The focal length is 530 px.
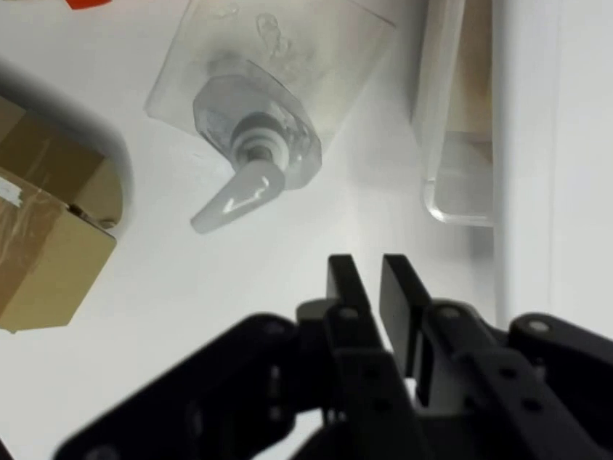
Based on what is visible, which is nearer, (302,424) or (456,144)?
(456,144)

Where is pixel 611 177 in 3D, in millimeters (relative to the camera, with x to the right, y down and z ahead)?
(149, -26, 273)

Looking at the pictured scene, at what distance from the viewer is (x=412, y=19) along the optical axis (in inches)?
13.96

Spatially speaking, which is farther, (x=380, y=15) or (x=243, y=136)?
(x=380, y=15)

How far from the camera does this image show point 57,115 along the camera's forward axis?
1.158 feet

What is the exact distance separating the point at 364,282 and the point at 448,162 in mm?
149

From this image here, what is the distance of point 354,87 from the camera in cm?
36.9

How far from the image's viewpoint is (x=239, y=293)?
42.7cm

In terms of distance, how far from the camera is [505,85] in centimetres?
25.3

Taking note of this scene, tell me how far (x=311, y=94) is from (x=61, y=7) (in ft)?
0.555

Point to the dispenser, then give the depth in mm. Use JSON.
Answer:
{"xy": [261, 142], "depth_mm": 232}

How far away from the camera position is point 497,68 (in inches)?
9.94

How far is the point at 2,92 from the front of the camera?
1.124ft

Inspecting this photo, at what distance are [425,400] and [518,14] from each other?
7.20 inches

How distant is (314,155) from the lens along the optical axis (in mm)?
272

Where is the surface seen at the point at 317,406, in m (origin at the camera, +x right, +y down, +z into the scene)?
(0.002, 0.042, 0.127)

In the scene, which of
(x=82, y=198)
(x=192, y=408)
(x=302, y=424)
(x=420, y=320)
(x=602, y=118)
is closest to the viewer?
(x=192, y=408)

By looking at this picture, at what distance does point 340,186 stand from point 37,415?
0.333 meters
